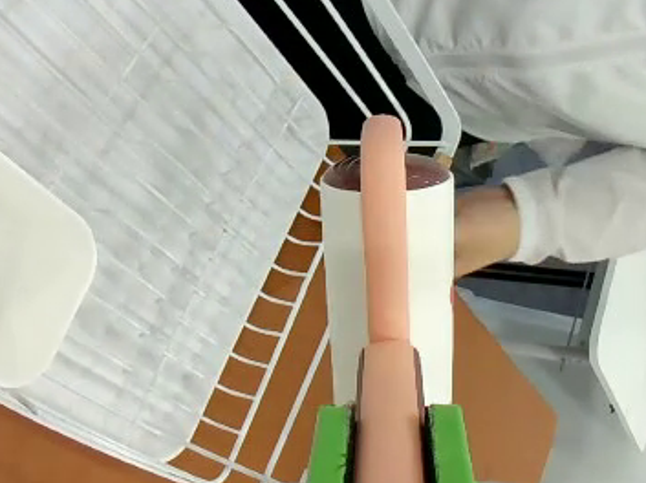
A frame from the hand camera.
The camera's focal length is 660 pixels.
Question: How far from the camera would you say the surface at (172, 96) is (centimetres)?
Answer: 45.0 centimetres from the camera.

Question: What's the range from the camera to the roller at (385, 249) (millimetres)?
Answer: Its depth is about 162 millimetres.

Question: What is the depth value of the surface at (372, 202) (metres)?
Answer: 0.164 metres or so.

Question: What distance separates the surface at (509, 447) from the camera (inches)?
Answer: Roughly 35.0 inches from the viewpoint.

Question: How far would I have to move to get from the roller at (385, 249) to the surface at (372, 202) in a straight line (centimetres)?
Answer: I get 1.2 centimetres.

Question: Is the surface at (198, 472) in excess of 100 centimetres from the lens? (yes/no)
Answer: no

